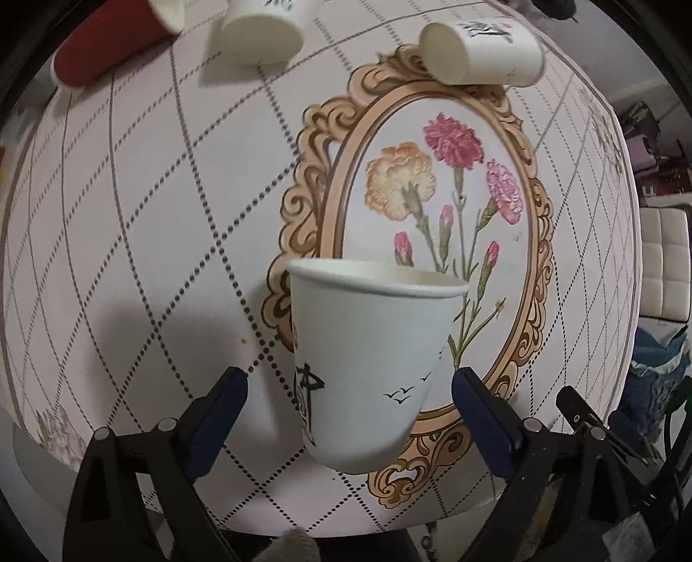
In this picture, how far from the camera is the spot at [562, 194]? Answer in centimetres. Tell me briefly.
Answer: Roughly 17.3 centimetres.
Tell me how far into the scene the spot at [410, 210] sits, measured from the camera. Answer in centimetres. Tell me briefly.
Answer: Close to 14.1 centimetres.
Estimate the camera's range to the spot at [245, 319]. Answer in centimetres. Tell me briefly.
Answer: Maybe 12.7 centimetres.
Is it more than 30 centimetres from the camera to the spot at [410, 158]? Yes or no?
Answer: No.
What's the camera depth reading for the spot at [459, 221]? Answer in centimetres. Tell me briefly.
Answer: Close to 14.8 centimetres.
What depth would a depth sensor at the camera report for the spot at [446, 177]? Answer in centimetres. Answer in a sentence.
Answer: I'd say 14.5 centimetres.
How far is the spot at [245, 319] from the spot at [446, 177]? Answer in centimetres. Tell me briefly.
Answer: About 14.1 centimetres.
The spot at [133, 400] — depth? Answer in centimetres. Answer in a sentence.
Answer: Its depth is about 11.4 centimetres.
